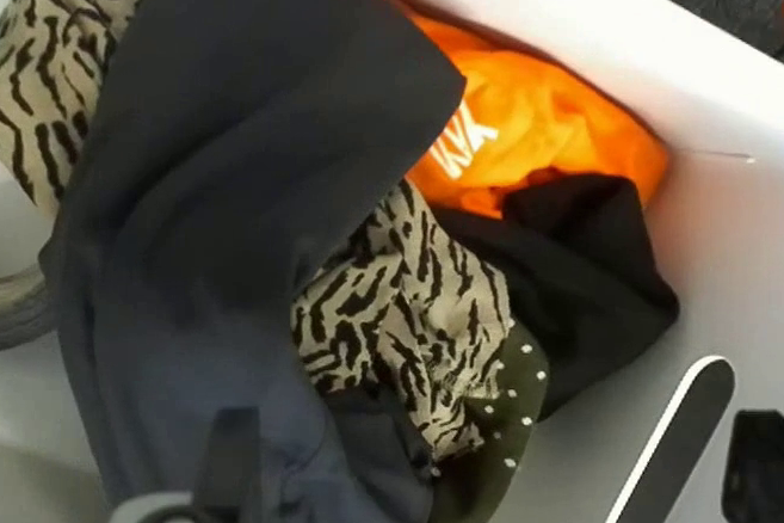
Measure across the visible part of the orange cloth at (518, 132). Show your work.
Real size ≈ 6.9 cm
Edges: (487, 214), (546, 61)
Size in the image = sqrt((546 - 487)^2 + (214 - 61)^2) = 164 px
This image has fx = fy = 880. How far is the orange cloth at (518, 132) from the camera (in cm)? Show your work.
Distance from the camera = focal length * real size / size in the image = 880 * 6.9 / 164 = 37.0 cm
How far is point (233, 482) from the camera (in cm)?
12.9
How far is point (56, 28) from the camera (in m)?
0.316
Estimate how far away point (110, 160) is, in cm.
28.5
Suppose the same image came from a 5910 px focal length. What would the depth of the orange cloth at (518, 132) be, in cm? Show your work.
Distance from the camera = focal length * real size / size in the image = 5910 * 6.9 / 164 = 248.7 cm
